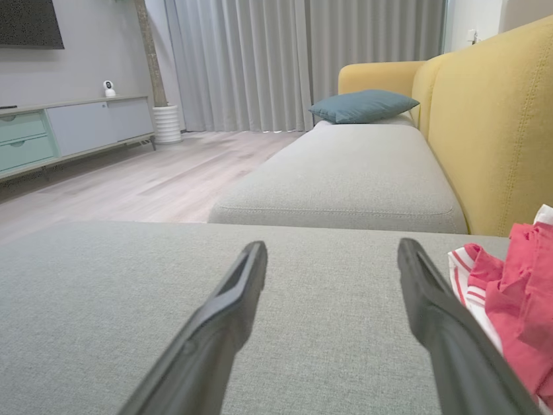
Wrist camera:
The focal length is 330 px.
the spot at pixel [232, 110] camera distance (metres): 4.1
the spot at pixel [82, 17] compared to the spot at pixel [397, 384], nearer: spot at pixel [397, 384]
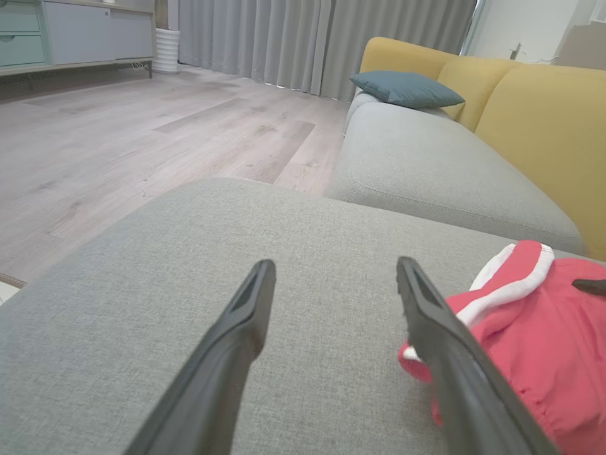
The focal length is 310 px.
the spot at pixel [89, 185] camera distance (metres): 1.1
the spot at pixel [341, 79] compared to the spot at pixel [5, 392], nearer: spot at pixel [5, 392]
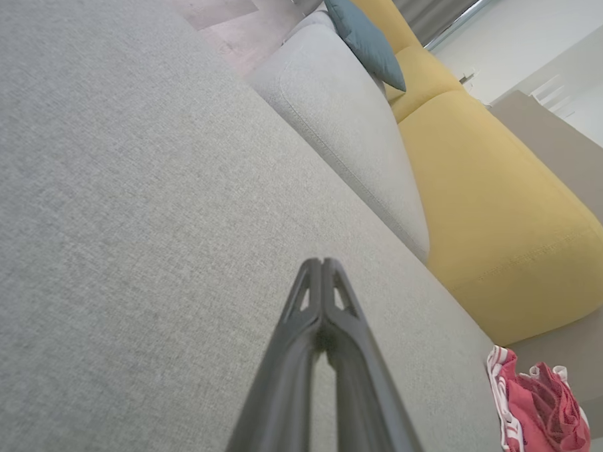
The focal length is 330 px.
the spot at pixel [414, 6] camera distance (metres): 3.1
the spot at pixel [72, 29] compared to the spot at pixel [546, 386], nearer: spot at pixel [72, 29]
